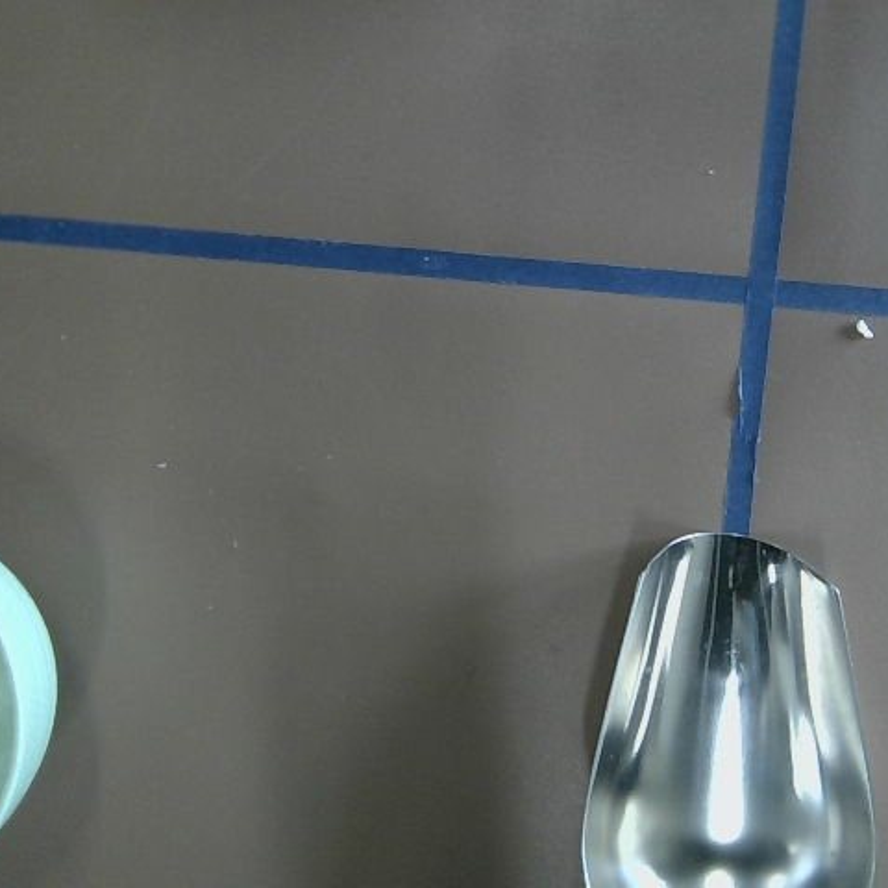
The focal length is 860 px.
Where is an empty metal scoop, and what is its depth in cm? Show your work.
Location: (733, 739)
Edges: (605, 710), (857, 710)
Apparent span = 857 − 605 = 252 px
Actual span ≈ 9.0 cm
Depth = focal length × actual span / apparent span = 860 × 9.0 / 252 = 30.7 cm
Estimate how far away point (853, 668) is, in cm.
31.9
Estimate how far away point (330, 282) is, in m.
0.319
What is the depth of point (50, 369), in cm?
32.2
